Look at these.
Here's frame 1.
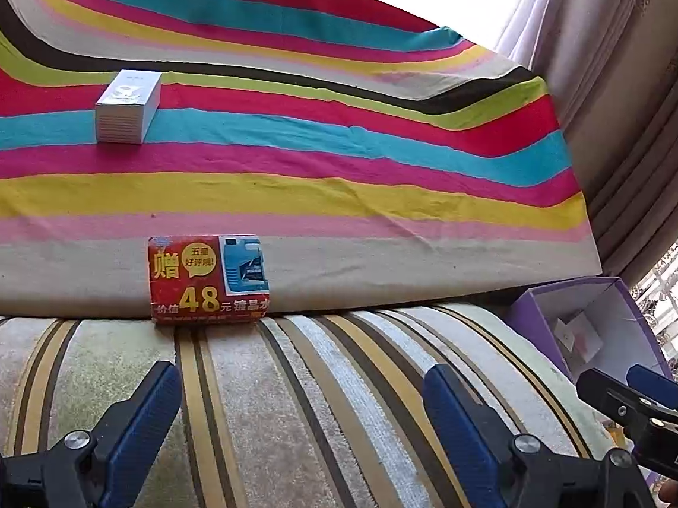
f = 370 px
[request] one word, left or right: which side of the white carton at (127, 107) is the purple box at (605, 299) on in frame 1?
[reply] right
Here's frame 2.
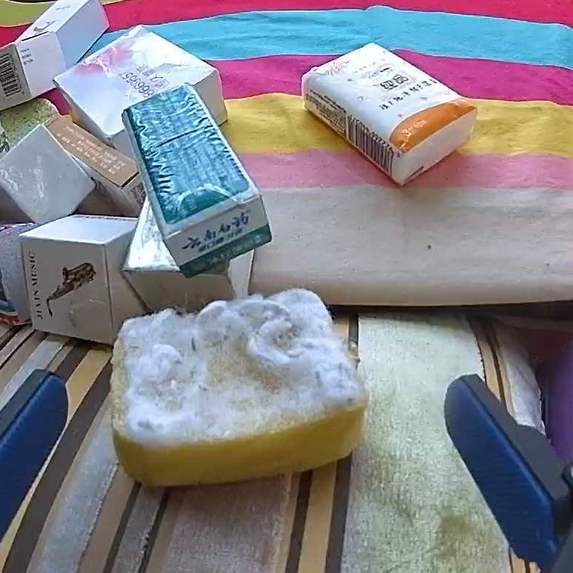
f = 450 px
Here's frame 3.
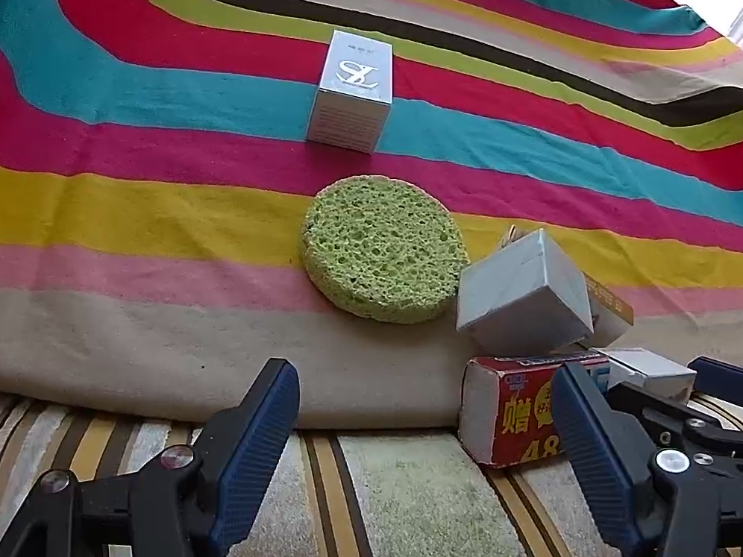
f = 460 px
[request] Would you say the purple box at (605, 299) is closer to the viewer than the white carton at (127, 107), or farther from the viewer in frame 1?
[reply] farther
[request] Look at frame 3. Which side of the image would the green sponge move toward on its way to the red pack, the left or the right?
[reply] right
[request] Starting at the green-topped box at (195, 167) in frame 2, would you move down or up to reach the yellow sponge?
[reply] down
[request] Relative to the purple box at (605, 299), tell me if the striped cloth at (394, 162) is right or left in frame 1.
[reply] left
